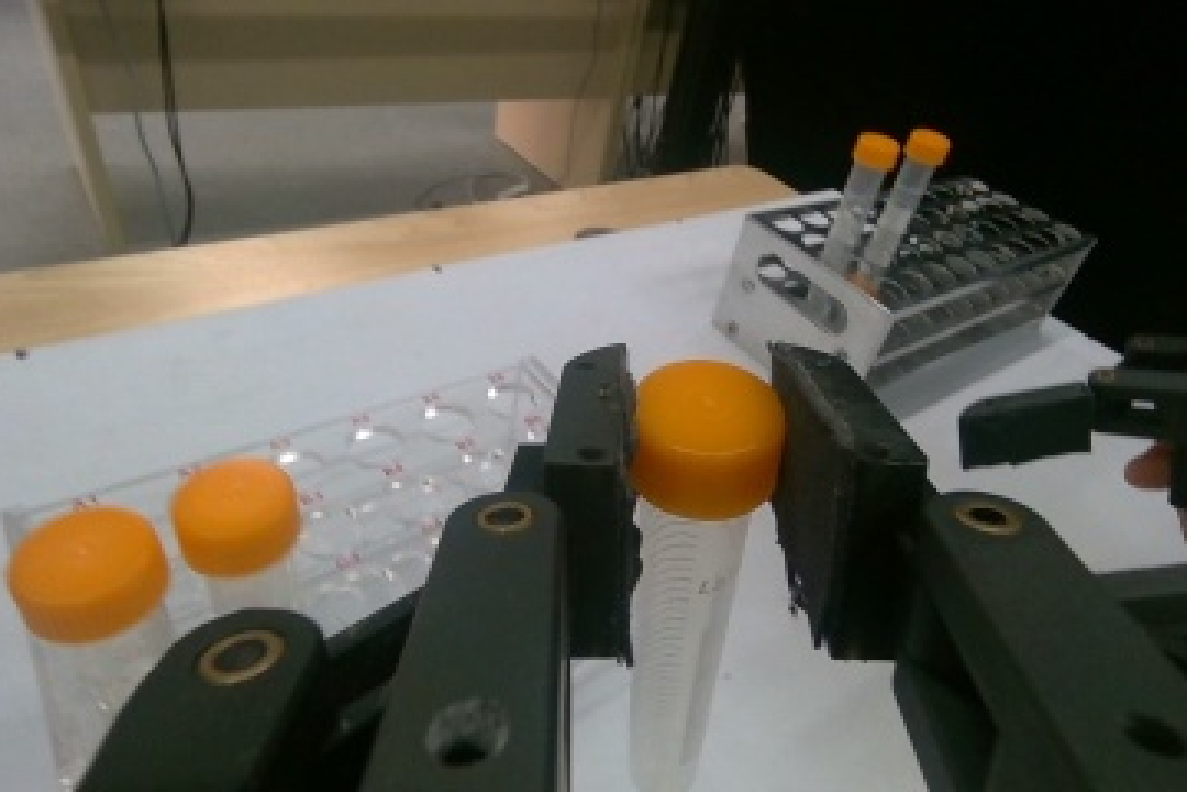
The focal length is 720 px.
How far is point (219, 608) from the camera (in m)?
0.142
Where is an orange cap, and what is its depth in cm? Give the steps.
Position in the image: (90, 569)
Edges: (60, 516), (117, 631)
Span in pixels = √((117 - 60)² + (631 - 516)²) = 128 px
Actual span ≈ 2.2 cm
Distance from the camera = focal length × actual span / span in pixels = 720 × 2.2 / 128 = 12.4 cm
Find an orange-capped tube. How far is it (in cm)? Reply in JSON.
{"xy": [710, 427], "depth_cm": 9.4}
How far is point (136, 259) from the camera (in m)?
0.410
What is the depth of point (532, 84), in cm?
166.1
